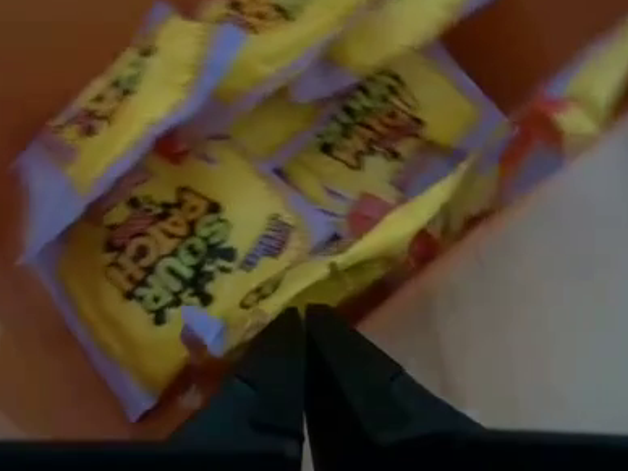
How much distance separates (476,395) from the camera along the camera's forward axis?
171 mm

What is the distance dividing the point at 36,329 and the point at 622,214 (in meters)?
0.210

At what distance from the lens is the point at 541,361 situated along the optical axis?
0.590 ft

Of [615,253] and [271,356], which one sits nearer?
[271,356]

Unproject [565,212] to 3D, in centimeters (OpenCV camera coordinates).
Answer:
(9.2, -0.8, 21.0)

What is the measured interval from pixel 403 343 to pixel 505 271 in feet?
0.155

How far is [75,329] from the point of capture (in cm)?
14.7

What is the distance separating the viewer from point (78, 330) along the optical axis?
147mm

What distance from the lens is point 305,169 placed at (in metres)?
0.163

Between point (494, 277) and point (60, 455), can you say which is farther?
point (494, 277)

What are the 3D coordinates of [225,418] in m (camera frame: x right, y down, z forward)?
(-0.011, 0.022, 0.061)

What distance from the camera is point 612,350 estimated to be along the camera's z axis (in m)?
0.186

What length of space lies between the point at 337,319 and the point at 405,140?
9.0 cm

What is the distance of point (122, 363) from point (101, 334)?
0.036ft

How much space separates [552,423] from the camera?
0.171 metres

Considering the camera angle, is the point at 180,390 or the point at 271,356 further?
the point at 180,390

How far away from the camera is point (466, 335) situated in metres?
0.180
